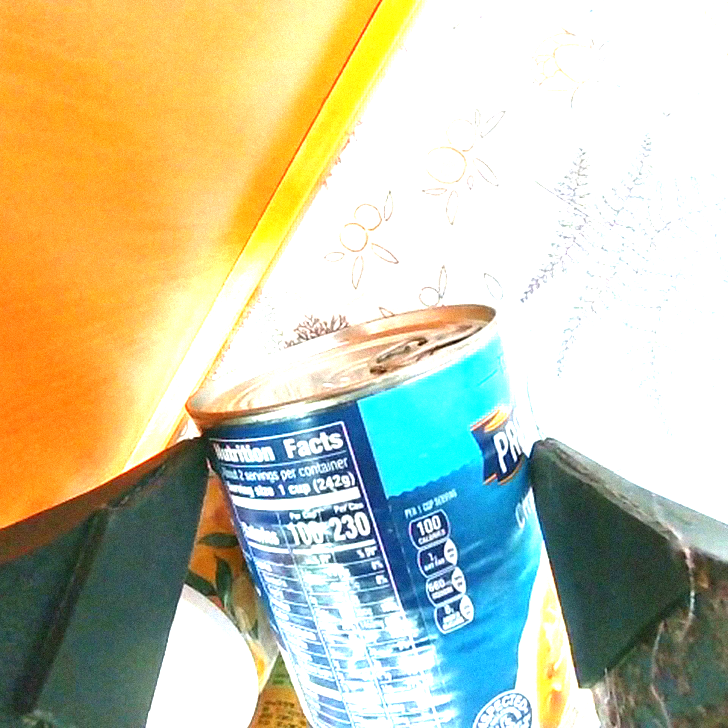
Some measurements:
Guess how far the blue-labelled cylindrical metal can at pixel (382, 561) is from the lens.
11.9 cm

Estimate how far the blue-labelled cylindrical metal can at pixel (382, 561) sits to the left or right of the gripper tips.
Right: 0.3 cm

